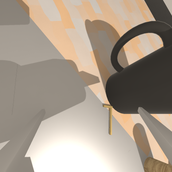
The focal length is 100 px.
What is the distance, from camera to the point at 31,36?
132 mm

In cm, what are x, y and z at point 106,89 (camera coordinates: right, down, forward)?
(3.4, 0.6, 15.8)

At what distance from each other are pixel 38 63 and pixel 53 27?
0.068 meters

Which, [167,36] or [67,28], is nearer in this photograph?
[167,36]

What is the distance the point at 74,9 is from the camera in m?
0.179

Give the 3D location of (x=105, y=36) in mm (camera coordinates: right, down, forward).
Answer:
(38, -98, 194)

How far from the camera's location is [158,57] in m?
0.092

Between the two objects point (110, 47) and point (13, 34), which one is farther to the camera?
point (110, 47)

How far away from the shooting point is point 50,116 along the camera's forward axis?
0.117m

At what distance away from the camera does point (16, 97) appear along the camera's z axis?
0.108 m

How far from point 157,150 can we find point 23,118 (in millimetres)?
222

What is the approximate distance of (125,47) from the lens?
213 millimetres

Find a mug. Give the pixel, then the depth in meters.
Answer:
[143, 74], 0.102 meters

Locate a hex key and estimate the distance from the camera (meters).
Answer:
(110, 117), 0.147 meters

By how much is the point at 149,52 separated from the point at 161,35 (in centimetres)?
18.7

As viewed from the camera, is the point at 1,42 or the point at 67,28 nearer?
the point at 1,42

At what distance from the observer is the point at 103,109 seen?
0.489ft

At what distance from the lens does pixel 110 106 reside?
0.497ft

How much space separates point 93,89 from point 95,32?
113mm
